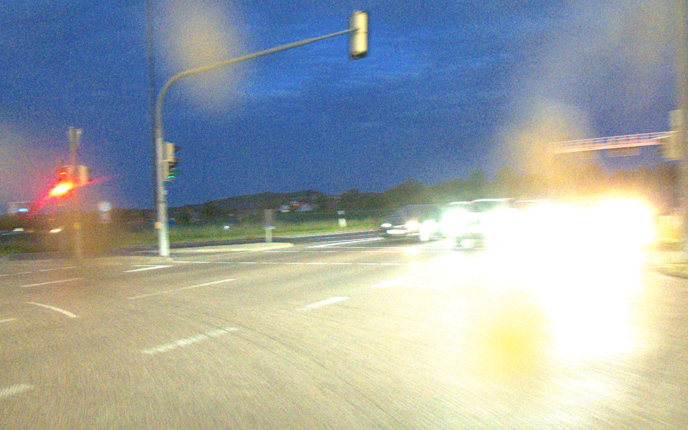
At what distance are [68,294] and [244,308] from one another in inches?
172

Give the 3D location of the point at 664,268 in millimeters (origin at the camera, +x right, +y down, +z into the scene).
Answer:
(6764, 1069, 13696)

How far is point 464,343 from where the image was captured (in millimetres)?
7217

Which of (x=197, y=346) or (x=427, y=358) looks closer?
(x=427, y=358)

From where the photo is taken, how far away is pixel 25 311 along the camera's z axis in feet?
34.6

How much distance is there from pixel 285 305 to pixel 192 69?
1151 cm

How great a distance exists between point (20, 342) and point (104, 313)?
217 centimetres

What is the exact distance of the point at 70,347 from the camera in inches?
298

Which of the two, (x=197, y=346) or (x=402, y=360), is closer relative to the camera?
(x=402, y=360)

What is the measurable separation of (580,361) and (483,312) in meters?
2.99

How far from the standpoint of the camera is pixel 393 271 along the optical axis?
15.2 metres

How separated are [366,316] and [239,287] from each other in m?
4.54

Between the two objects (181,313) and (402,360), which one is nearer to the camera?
(402,360)

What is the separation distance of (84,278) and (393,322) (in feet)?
30.3

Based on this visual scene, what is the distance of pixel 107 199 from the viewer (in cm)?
3685

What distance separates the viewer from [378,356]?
6.68 meters

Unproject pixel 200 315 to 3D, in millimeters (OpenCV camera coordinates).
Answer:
(-2134, 1429, 9639)

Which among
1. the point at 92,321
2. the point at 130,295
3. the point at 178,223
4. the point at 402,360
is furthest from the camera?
the point at 178,223

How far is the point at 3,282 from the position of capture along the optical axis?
1500 cm

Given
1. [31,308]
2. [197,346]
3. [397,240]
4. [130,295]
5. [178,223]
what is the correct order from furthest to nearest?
1. [178,223]
2. [397,240]
3. [130,295]
4. [31,308]
5. [197,346]

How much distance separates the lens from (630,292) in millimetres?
10755

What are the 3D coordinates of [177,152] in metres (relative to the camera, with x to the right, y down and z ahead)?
(-5.28, -1.90, 20.47)

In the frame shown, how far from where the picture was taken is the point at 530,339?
731cm
